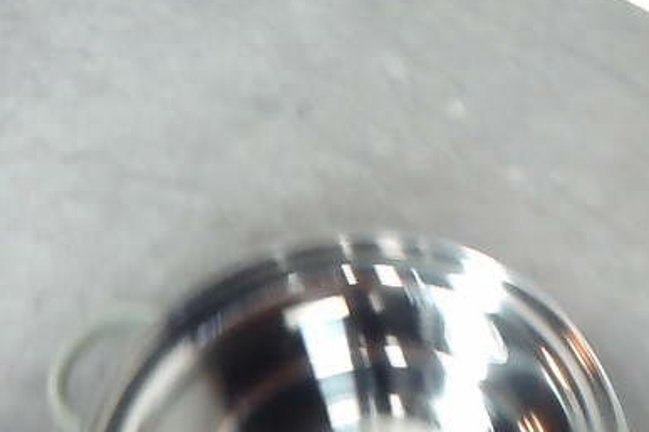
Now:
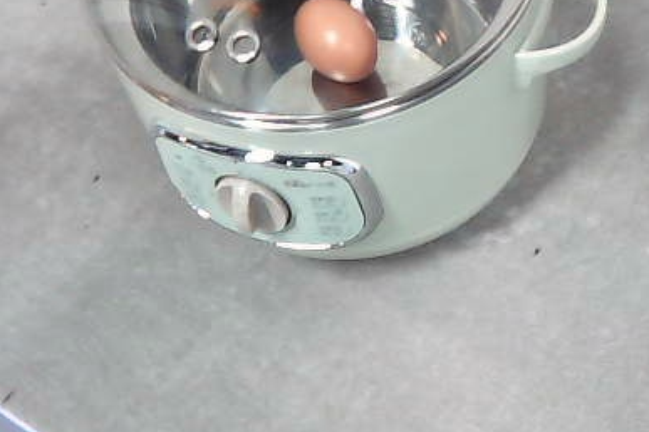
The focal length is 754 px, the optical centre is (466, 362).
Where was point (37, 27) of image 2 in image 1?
[26, 339]
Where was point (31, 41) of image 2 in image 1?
[15, 356]
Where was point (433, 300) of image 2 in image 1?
out of view
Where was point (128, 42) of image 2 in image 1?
out of view
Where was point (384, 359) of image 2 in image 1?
out of view
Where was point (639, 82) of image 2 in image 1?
out of view
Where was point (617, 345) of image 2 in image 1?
out of view
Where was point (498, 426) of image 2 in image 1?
out of view
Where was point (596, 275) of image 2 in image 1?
out of view
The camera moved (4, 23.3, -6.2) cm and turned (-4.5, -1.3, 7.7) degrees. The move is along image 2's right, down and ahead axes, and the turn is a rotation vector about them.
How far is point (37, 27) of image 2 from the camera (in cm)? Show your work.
Match in image 1: (26, 339)
Lens distortion: small
With the camera's turn undone = (26, 339) rotated by (4.5, 1.3, -7.7) degrees = (45, 338)
Shift in y = 338 - 27 = 311 px
Pixels from centre = 338 - 362 = -24 px
Depth = (focal length * move down - pixels from centre * move ahead) / shift = (754 * 23.3 - (-24) * (-6.2)) / 311 = (17568.2 - 148.8) / 311 = 17419.4 / 311 = 56.0 cm
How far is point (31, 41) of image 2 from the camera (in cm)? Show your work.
Match in image 1: (15, 356)
Lens distortion: small
With the camera's turn undone = (15, 356) rotated by (4.5, 1.3, -7.7) degrees = (37, 356)
Shift in y = 356 - 41 = 315 px
Pixels from centre = 356 - 362 = -6 px
Depth = (focal length * move down - pixels from centre * move ahead) / shift = (754 * 23.3 - (-6) * (-6.2)) / 315 = (17568.2 - 37.2) / 315 = 17531 / 315 = 55.7 cm
